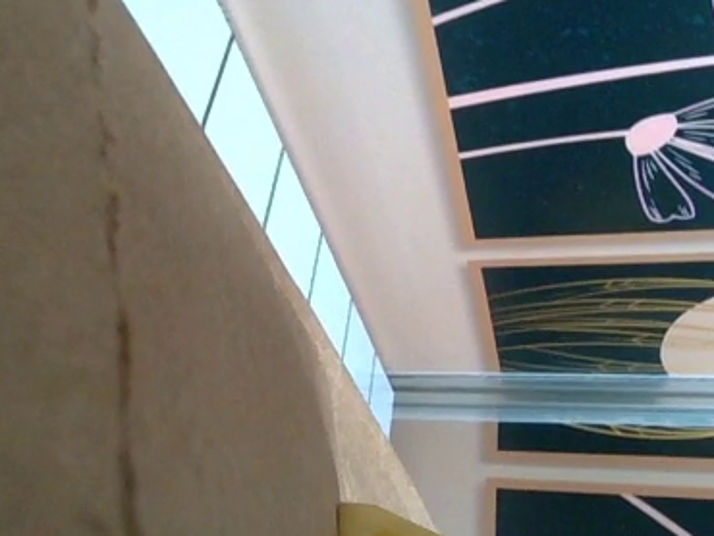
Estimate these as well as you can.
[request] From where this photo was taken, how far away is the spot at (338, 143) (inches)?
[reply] 23.0 inches
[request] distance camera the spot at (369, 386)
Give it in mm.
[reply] 749 millimetres
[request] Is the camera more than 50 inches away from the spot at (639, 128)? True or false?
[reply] false
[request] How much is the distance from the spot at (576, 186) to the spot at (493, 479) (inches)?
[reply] 15.1 inches
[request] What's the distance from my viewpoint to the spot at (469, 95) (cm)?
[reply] 53.3 centimetres
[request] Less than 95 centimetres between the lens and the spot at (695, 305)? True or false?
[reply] true
